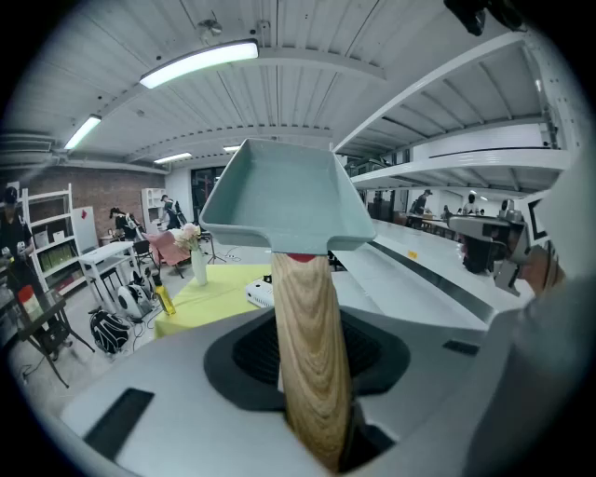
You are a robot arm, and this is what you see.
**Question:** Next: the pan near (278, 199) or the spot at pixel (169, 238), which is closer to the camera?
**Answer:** The pan near (278, 199).

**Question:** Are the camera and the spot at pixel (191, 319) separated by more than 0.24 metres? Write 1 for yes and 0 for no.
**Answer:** 1

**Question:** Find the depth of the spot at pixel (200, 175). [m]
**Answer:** 4.254 metres.

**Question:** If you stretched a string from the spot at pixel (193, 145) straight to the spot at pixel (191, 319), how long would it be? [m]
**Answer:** 4.597 metres.

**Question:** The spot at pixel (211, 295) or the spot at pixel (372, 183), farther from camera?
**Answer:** The spot at pixel (372, 183).

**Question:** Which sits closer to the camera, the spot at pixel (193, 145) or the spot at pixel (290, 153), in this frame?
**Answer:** The spot at pixel (290, 153).

